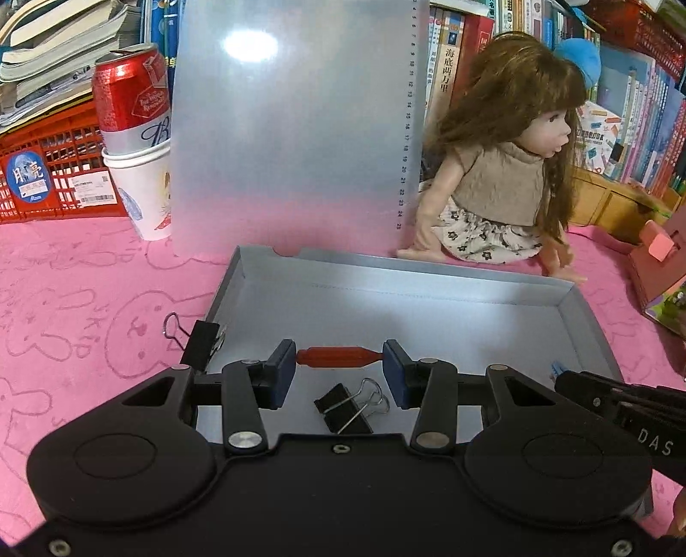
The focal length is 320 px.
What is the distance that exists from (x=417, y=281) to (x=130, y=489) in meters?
0.227

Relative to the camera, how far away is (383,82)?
0.245 meters

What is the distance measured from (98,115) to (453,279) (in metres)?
0.317

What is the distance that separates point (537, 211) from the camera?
277 millimetres

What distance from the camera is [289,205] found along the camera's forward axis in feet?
0.902

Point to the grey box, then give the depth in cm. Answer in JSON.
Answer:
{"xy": [592, 326], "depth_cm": 21.1}

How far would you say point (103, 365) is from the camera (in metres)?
0.175

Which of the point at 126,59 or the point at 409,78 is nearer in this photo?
the point at 126,59

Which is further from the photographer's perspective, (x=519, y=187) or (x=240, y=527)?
(x=519, y=187)

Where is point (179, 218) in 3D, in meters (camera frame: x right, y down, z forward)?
(-0.140, -0.045, 0.250)

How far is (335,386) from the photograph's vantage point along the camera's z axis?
0.580 feet

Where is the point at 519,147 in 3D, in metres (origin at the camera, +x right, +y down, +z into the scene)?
(0.161, -0.111, 0.243)

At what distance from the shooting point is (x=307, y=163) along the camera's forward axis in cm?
26.6

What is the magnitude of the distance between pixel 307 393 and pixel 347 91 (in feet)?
0.786

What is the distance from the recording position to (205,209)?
0.840 feet

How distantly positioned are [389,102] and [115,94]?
0.748 ft

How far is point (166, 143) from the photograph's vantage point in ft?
0.741

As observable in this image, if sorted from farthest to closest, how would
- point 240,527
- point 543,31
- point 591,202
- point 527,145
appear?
point 591,202 > point 543,31 > point 527,145 > point 240,527

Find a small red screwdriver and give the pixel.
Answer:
[339, 357]
